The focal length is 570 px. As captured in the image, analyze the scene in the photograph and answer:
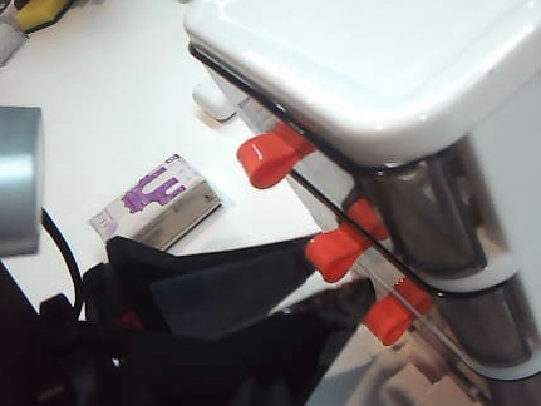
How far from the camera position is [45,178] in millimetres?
551

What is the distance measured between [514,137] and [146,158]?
0.402 meters

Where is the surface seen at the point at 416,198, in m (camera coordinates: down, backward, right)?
(-0.001, -0.125, 0.032)

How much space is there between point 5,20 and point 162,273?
848 millimetres

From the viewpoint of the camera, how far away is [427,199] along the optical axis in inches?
4.92

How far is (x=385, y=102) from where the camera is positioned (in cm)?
11.9

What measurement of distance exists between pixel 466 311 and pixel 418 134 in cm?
6.6

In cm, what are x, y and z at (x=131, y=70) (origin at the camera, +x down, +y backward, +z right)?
(-14.5, -63.7, -15.2)

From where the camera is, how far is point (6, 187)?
0.139 meters

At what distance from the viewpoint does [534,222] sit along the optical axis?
0.137 m

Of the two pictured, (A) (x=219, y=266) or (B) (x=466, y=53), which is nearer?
(B) (x=466, y=53)

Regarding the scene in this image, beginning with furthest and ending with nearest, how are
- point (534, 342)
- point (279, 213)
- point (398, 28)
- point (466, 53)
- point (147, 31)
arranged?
point (147, 31), point (279, 213), point (534, 342), point (398, 28), point (466, 53)

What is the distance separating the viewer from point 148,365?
167 millimetres

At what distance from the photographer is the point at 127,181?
0.479 metres

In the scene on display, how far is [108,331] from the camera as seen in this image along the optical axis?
0.189 m

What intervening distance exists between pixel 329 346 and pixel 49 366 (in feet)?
0.280

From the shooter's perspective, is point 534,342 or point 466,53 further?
point 534,342

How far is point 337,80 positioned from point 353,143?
0.85 inches

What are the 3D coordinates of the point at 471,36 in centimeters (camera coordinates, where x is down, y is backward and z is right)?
(-3.6, -11.9, 4.3)

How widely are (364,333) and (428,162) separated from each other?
175 mm

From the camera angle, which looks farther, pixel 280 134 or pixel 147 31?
pixel 147 31

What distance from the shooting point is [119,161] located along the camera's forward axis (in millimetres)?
508

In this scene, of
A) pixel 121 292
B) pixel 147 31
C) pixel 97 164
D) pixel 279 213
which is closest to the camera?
pixel 121 292
